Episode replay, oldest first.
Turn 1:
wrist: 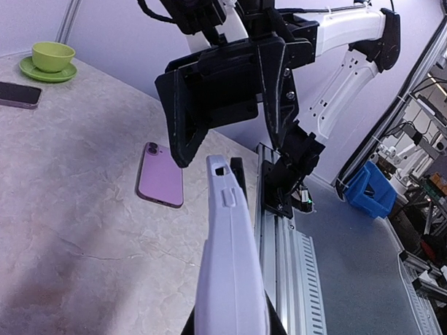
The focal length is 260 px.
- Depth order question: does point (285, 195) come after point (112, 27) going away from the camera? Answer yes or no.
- No
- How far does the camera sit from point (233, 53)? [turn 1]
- The camera sees point (233, 53) at a depth of 18.0 centimeters.
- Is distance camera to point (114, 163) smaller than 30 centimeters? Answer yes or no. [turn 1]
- No
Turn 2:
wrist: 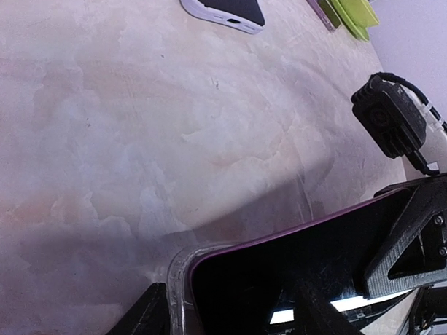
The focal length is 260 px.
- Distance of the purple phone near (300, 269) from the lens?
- In this image, the depth of the purple phone near (300, 269) is roughly 10.7 centimeters.
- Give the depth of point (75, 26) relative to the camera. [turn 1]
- Along the camera's viewing axis, point (75, 26) is 65.3 centimeters out.
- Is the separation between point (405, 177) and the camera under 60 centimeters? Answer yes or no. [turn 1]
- No
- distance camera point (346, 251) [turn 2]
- The range from the camera to point (346, 251) is 11.3 centimeters.
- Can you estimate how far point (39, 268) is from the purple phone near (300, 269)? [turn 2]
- Measured in 3D, the distance from the purple phone near (300, 269) to point (39, 268) is 10.8 centimeters.
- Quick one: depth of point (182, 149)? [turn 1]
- The depth at point (182, 149) is 17.3 centimeters.
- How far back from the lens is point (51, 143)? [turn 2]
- The camera is separated from point (51, 143) by 8.5 centimeters.
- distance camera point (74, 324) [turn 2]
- The estimated depth of point (74, 324) from the camera is 7.3 centimeters.
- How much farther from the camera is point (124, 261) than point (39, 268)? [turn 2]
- The camera's distance to point (124, 261) is greater than its distance to point (39, 268) by 2.1 centimeters.
